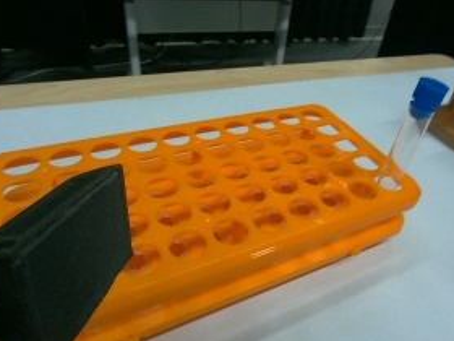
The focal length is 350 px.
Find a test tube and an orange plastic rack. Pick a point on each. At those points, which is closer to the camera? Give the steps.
Test tube: at (430, 90), depth: about 18.3 cm
Orange plastic rack: at (258, 202), depth: about 20.9 cm
Comparison: 18.3 < 20.9
Answer: test tube
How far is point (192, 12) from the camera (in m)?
1.639
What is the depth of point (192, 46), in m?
2.168
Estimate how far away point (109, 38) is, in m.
2.003
